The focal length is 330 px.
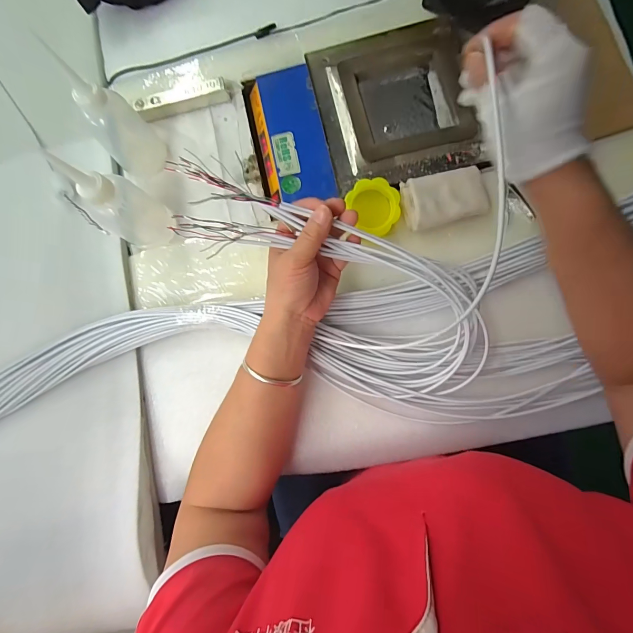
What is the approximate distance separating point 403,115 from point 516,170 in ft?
0.658

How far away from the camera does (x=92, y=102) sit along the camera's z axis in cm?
35.0

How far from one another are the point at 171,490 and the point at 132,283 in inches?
10.09

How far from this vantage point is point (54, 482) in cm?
37.5

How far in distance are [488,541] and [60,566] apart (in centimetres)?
41.3

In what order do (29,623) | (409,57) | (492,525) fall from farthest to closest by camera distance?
1. (409,57)
2. (29,623)
3. (492,525)

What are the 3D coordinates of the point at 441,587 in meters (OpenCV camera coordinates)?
(0.073, 0.157, 0.194)

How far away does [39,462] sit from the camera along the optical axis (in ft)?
1.254

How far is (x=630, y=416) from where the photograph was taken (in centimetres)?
28.7

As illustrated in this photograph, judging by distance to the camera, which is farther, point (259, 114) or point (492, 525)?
point (259, 114)

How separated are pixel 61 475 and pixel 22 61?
0.595 m

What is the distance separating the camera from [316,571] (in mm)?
234

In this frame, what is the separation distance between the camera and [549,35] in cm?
23.0

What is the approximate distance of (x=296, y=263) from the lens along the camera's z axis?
0.301 m

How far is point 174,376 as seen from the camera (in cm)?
39.6

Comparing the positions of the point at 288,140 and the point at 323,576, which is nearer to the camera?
the point at 323,576

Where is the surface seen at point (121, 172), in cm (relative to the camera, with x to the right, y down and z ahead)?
(-26.3, -19.4, 45.1)

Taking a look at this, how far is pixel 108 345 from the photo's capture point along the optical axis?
15.21 inches

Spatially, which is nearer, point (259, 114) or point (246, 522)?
point (246, 522)

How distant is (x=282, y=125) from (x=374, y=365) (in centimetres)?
32.9

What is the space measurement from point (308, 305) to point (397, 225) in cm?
16.3

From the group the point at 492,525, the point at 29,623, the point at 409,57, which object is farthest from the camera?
the point at 409,57

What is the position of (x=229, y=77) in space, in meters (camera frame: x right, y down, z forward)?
(-0.116, -0.321, 0.449)
